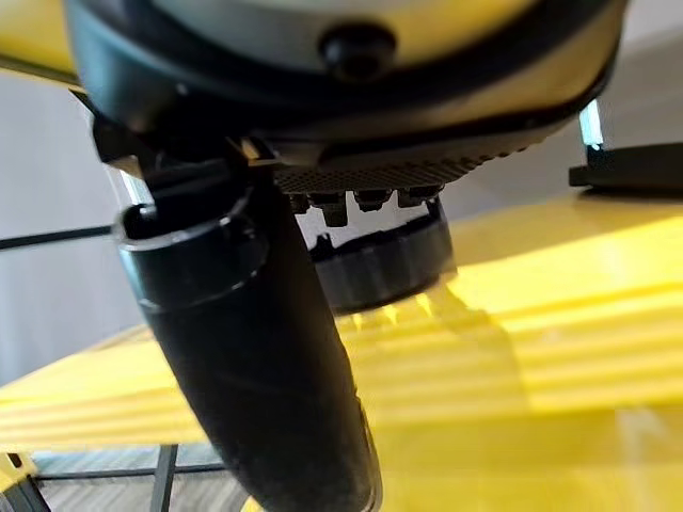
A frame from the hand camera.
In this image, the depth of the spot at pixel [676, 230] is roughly 19.2 centimeters.
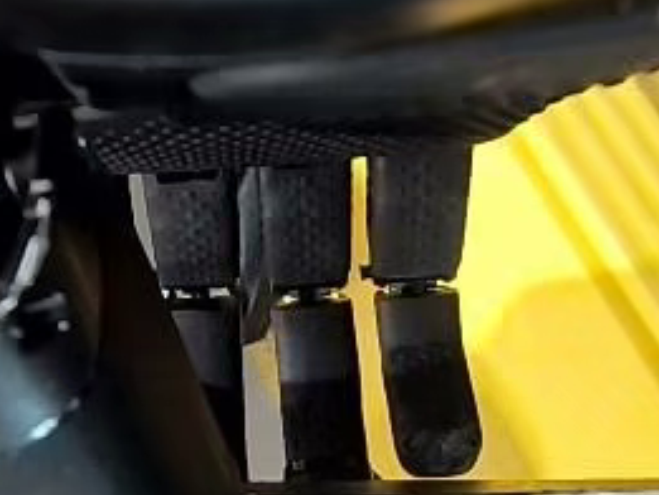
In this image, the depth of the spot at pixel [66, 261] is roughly 5.6 centimeters.
